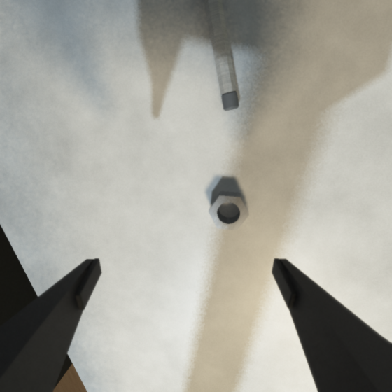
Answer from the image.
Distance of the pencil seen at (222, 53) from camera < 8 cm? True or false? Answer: false
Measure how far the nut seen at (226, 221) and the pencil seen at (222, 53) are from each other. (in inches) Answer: Roughly 4.5 in.
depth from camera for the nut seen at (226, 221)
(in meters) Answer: Maybe 0.181 m.
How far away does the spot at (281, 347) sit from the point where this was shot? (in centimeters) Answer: 21.1 cm.
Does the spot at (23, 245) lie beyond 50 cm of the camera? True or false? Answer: false
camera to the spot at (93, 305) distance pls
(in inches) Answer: 9.2 in from the camera.
